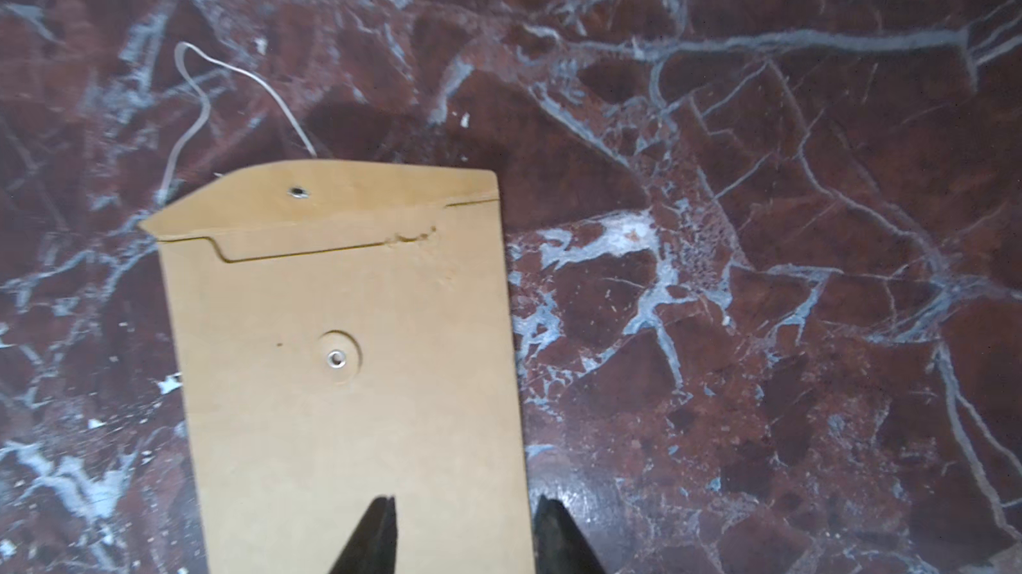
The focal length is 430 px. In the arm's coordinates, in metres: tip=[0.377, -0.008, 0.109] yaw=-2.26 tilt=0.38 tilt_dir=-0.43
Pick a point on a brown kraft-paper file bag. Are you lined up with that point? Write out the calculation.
Brown kraft-paper file bag: pixel (329, 262)
Where the gripper would land: (489, 360)
Offset right in the image ~ -0.078 m
Offset up in the image ~ 0.042 m
Image right, in the arm's axes = (cos(yaw), sin(yaw)) = (cos(-2.26), sin(-2.26)) = (-0.636, -0.772)
Image up, in the arm's axes = (-sin(yaw), cos(yaw)) = (0.772, -0.636)
Move = offset right * image right + offset up * image up = -0.078 * (-0.636, -0.772) + 0.042 * (0.772, -0.636) = (0.082, 0.034) m
New position = tip + move = (0.377, -0.008) + (0.082, 0.034) = (0.459, 0.026) m
Length of the move = sqrt(0.082**2 + 0.034**2) = 0.089 m
Lined up (within 0.02 m)? 0.089 >= 0.02, so no
